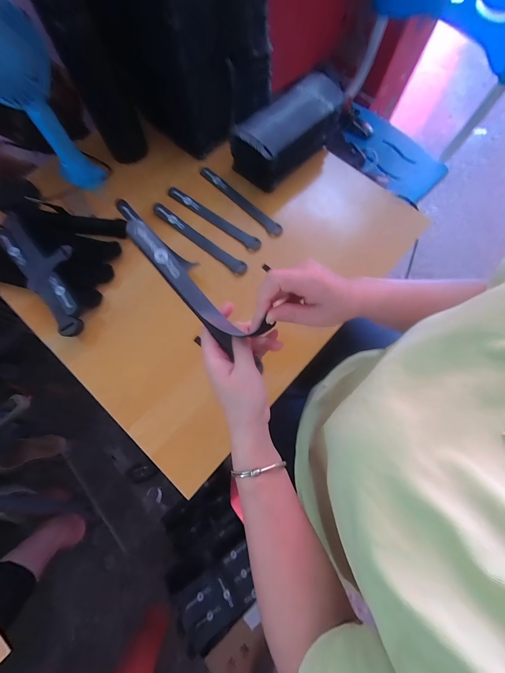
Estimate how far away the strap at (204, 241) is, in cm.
44.5
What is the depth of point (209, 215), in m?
0.456
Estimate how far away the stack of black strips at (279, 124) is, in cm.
46.0
